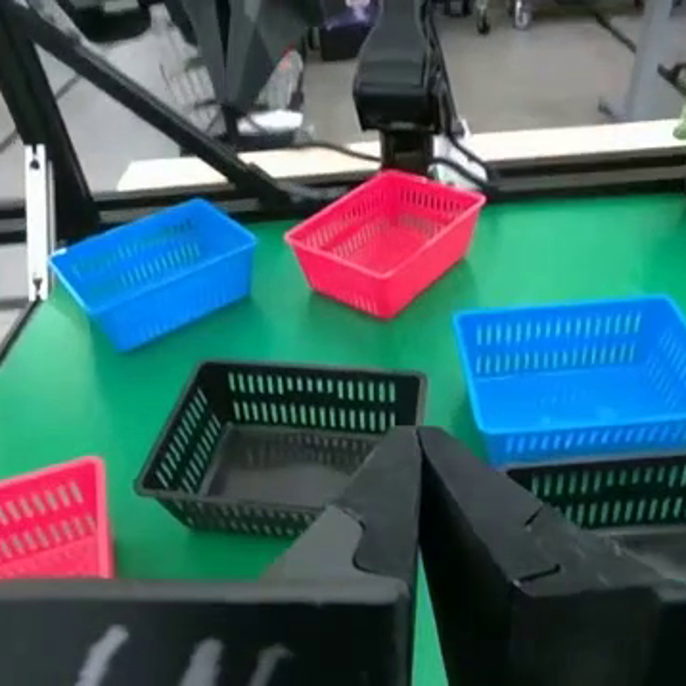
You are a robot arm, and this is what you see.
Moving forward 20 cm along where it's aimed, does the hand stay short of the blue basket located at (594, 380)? Yes.
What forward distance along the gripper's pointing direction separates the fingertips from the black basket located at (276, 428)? 28.6 cm.
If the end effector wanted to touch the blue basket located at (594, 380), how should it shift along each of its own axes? Right 15.8 cm / down 11.9 cm / forward 30.4 cm.
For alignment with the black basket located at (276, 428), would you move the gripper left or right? Left.
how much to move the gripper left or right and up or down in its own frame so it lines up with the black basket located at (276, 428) Left 6.4 cm / down 14.7 cm.
